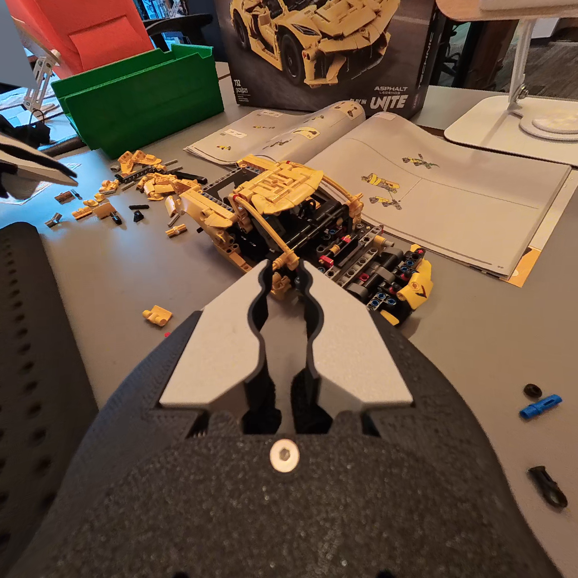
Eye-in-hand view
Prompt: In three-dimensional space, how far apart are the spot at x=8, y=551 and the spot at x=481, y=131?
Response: ~22.5 inches

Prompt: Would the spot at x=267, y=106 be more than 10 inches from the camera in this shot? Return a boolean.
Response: true

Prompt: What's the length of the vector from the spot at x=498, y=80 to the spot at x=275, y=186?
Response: ~115.2 inches

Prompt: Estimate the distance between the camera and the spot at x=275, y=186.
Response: ~8.2 inches

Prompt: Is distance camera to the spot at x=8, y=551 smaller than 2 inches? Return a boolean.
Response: false

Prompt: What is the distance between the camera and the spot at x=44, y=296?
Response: ~9.8 inches

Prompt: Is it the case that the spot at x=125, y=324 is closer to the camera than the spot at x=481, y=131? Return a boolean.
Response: true

